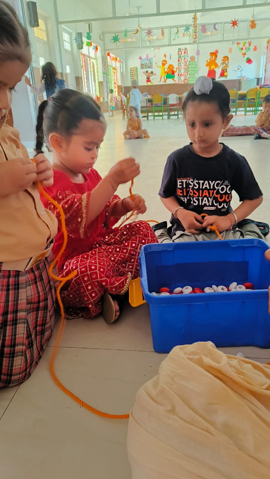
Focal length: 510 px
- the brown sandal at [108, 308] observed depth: 124.2 centimetres.
